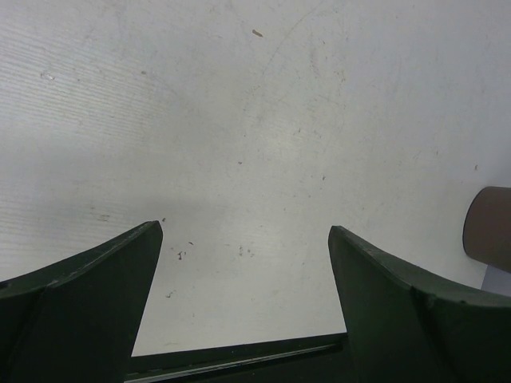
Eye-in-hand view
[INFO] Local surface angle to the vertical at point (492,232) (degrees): 3 degrees
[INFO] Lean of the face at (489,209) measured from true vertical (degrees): 5 degrees
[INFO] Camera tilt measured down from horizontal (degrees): 57 degrees
